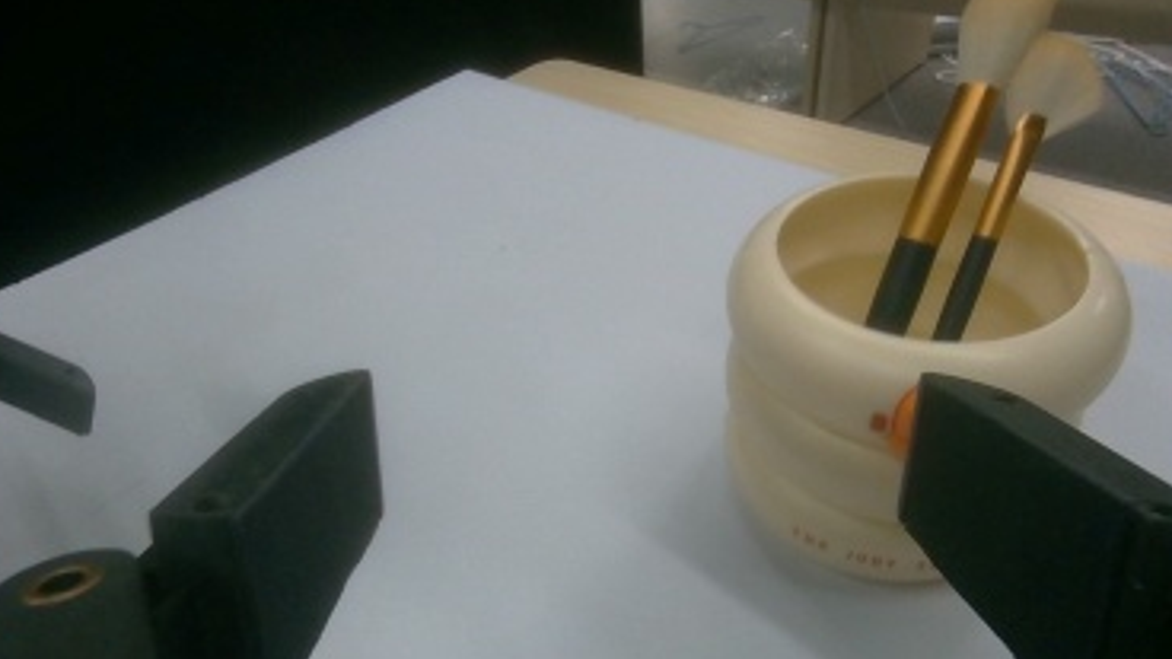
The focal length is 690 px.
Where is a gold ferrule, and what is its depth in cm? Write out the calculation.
Location: (953, 151)
Edges: (919, 240), (980, 82)
Span in the image = √((980 - 919)² + (240 - 82)²) = 169 px
Real span ≈ 4.6 cm
Depth = focal length · real span / span in the image = 690 · 4.6 / 169 = 18.8 cm
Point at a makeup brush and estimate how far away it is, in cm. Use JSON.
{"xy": [1055, 81], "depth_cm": 18.9}
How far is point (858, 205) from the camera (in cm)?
22.4
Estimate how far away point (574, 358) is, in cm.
31.9
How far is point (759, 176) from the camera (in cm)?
41.7
